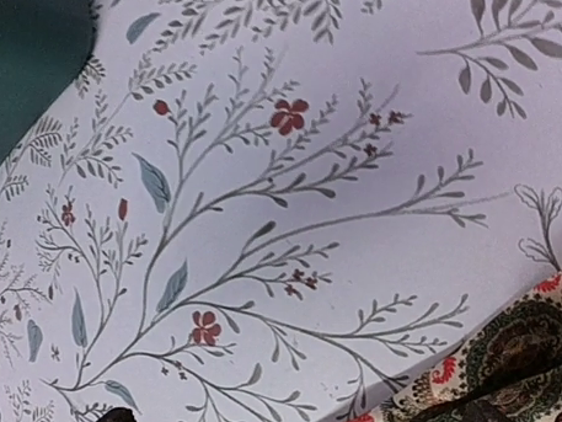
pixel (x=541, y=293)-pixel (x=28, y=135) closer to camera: pixel (x=541, y=293)
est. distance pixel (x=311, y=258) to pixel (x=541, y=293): 7.6 centimeters
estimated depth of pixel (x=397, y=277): 13.0 centimeters
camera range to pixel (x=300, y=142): 14.6 centimeters
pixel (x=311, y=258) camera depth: 14.4 centimeters
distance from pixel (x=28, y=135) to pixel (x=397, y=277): 23.3 centimeters
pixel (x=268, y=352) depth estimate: 15.2 centimeters
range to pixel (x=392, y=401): 12.1 centimeters
